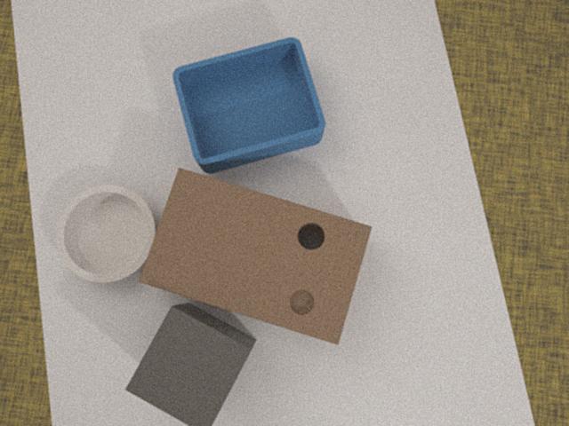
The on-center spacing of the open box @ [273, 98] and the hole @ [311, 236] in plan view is 0.101 m.
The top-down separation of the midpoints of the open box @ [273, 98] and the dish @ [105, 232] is 0.130 m.
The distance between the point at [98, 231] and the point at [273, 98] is 0.154 m.
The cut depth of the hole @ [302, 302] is 0.004 m.
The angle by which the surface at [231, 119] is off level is 0 deg.
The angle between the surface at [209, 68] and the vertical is 1 deg.
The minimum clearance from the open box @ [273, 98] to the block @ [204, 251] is 0.008 m.
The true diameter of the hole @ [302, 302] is 0.015 m.
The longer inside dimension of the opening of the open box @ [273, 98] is 0.082 m.
